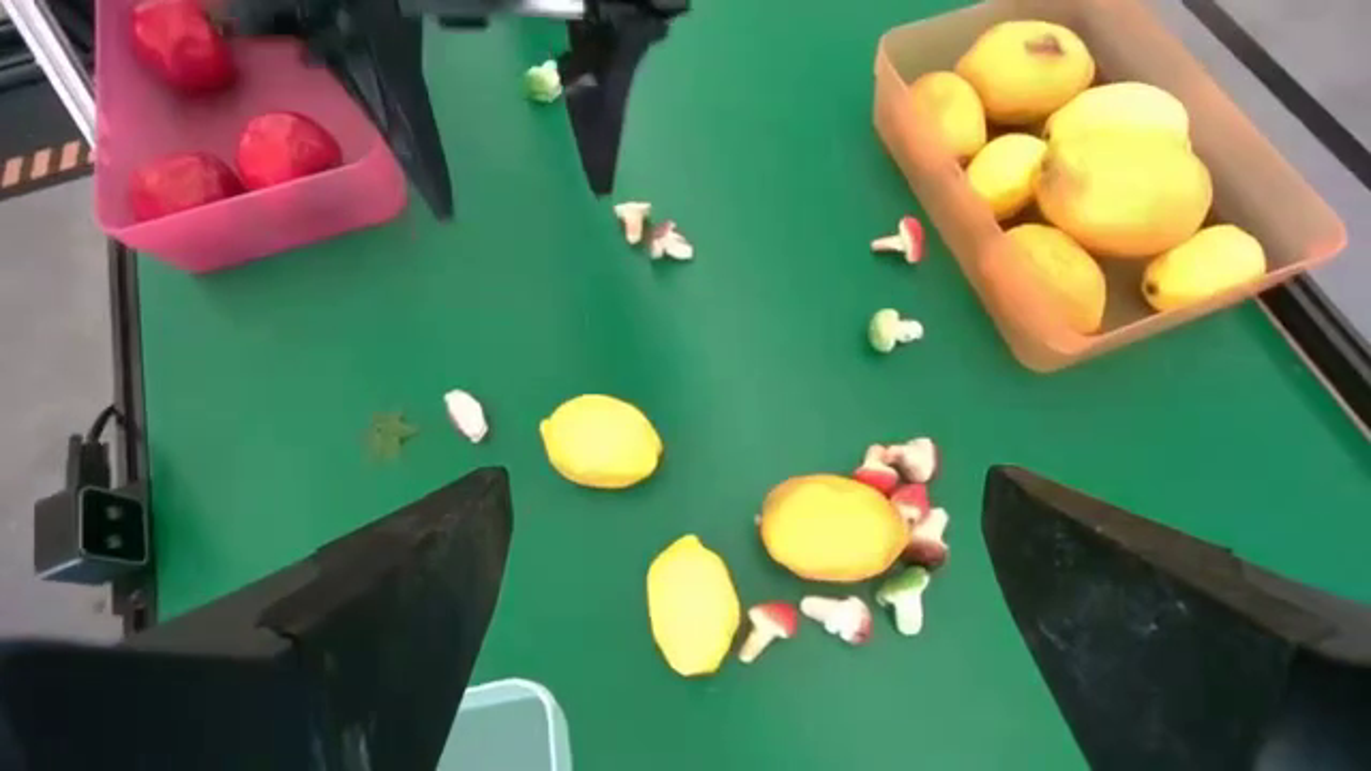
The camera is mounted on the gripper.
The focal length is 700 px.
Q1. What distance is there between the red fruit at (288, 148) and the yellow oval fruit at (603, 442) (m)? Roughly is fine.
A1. 0.30 metres.

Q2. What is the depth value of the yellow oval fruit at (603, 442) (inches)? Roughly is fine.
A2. 16 inches.

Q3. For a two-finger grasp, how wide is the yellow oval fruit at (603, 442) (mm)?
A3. 67 millimetres.

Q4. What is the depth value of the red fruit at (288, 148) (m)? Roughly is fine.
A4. 0.47 metres.

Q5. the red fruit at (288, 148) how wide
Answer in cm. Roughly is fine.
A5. 6 centimetres.

